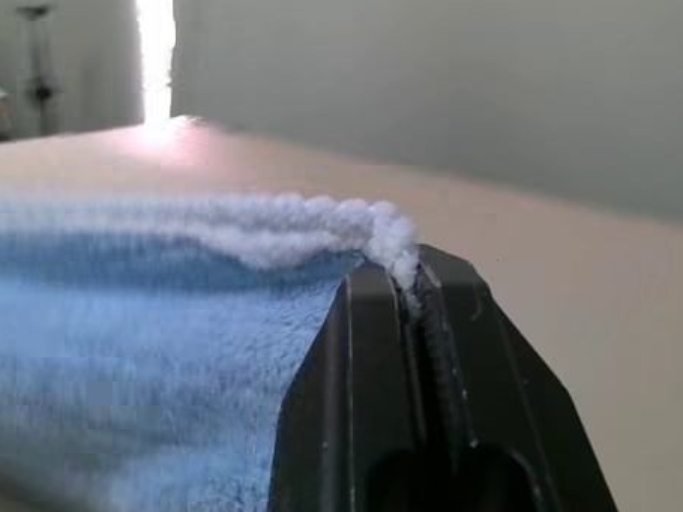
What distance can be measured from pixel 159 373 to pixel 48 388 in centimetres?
2.8

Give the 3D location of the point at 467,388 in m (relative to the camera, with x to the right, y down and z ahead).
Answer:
(0.014, 0.014, 0.064)

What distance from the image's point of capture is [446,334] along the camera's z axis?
70 millimetres

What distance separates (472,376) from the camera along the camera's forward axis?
0.214 ft

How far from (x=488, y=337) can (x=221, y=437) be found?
56 millimetres

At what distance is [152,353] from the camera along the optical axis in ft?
0.380

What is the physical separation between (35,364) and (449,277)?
9.4 cm

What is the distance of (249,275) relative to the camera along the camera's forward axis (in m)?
0.115

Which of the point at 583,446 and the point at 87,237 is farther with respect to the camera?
the point at 87,237

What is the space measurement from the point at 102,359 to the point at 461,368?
0.082m

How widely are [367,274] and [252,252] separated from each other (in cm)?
4.0

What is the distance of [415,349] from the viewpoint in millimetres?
78

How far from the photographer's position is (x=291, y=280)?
0.358 ft

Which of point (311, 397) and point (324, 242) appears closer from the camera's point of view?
point (311, 397)

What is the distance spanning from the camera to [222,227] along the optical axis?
121mm

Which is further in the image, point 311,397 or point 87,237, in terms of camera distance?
point 87,237

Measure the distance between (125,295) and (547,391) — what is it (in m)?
0.095

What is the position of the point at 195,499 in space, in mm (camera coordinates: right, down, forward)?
(-25, 41, 101)

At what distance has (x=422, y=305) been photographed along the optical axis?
0.080m

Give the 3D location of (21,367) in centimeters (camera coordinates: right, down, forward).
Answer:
(-6.9, 2.4, 12.7)

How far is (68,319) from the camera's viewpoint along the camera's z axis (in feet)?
0.432
